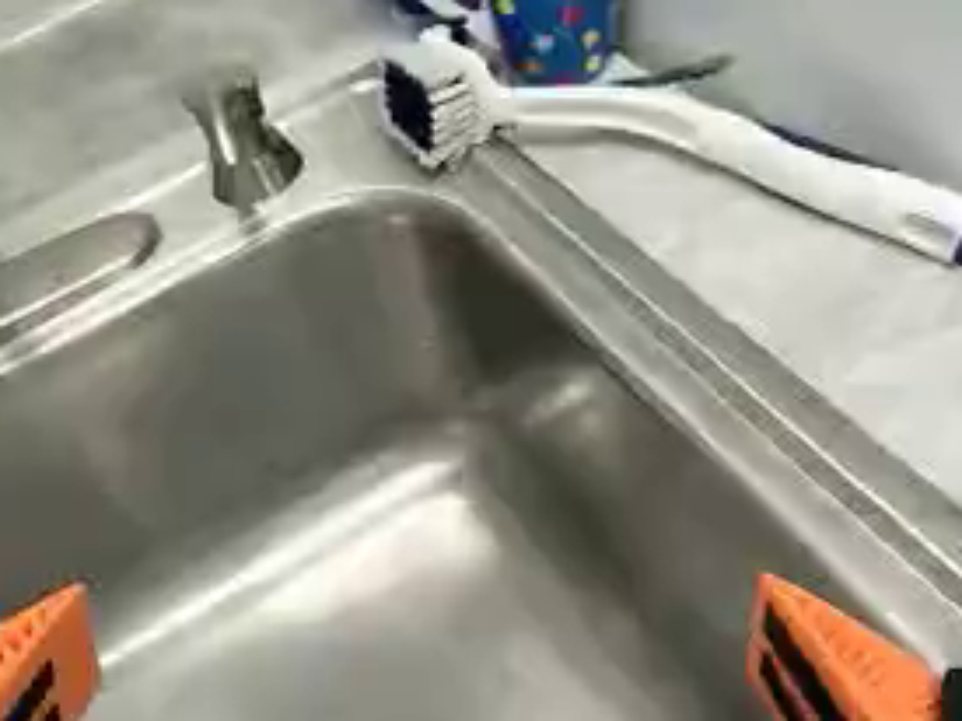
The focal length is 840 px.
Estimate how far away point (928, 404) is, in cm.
29.5
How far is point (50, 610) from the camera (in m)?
0.166
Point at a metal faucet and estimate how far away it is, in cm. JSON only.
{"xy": [253, 166], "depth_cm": 45.6}
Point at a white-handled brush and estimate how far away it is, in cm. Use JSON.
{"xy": [446, 99], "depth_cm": 40.7}
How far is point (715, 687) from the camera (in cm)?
41.1
